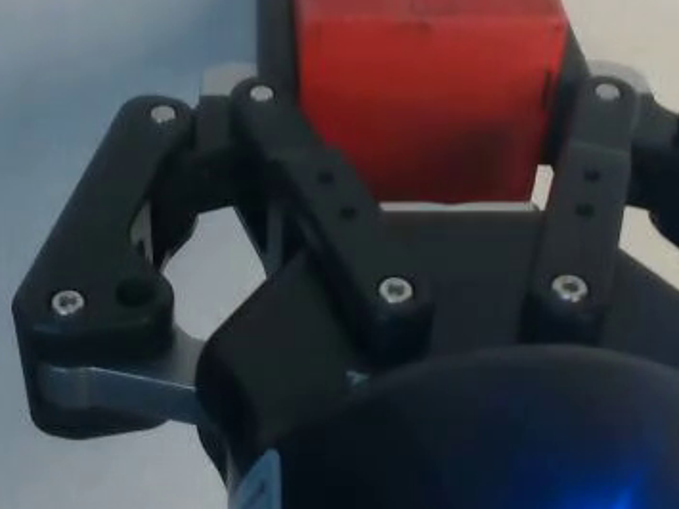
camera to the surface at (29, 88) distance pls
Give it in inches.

Somewhere near 11.5 inches.

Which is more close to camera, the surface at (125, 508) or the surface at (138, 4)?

The closer one is the surface at (138, 4).

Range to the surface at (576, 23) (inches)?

About 11.6 inches from the camera.

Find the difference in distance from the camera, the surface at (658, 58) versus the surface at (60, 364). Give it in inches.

Around 6.0 inches deeper.

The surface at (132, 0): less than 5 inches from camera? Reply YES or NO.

NO

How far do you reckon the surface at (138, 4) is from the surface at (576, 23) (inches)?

Somewhere around 4.3 inches.

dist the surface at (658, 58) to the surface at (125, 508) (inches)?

Around 8.8 inches, point to point.

